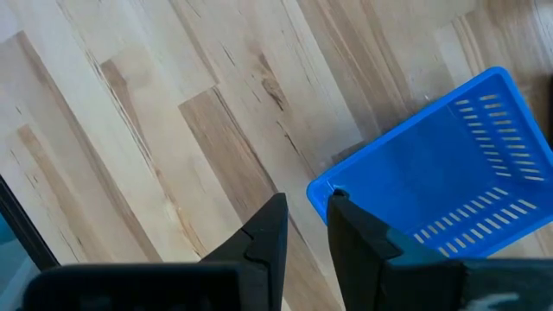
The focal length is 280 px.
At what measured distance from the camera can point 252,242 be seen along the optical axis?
0.217ft

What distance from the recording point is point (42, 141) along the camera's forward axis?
0.830 feet

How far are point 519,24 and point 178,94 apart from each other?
11.42 inches

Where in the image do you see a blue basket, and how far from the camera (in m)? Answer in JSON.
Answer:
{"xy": [433, 173], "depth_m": 0.247}

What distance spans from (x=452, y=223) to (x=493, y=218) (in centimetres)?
3.0

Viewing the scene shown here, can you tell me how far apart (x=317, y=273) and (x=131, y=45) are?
10.40 inches

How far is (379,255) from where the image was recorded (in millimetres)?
62

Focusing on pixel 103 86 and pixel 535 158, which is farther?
pixel 103 86

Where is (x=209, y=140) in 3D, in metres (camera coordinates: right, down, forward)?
(-0.064, -0.014, 0.249)

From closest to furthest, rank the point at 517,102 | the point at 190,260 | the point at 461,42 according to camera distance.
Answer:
the point at 517,102 → the point at 461,42 → the point at 190,260

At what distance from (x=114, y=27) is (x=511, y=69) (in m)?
0.337

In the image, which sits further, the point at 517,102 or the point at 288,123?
the point at 288,123

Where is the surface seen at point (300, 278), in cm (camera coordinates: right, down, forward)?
(1.8, 11.7, 26.8)

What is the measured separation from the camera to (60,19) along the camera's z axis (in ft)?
0.775

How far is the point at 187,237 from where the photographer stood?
264 millimetres

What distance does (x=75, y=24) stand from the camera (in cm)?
23.6

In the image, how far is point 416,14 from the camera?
0.751 feet

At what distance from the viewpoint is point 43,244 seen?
0.881 feet
